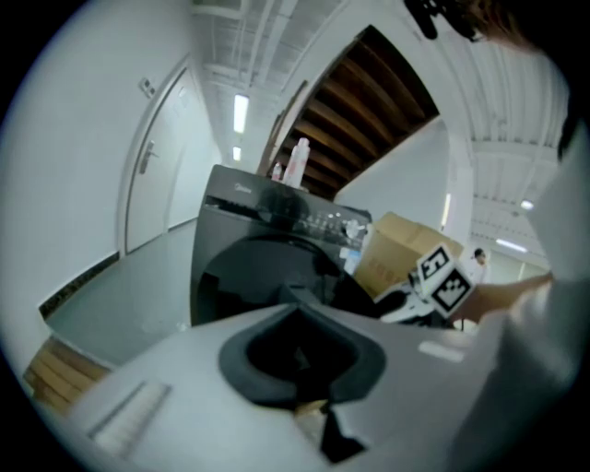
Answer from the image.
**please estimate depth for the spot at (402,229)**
It's roughly 838 millimetres from the lens.

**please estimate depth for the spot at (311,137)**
It's roughly 1465 millimetres from the lens.

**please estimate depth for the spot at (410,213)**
It's roughly 1239 millimetres from the lens.

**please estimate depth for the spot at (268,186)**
It's roughly 375 millimetres from the lens.

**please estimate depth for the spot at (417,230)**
It's roughly 776 millimetres from the lens.

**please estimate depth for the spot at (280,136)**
It's roughly 1615 millimetres from the lens.

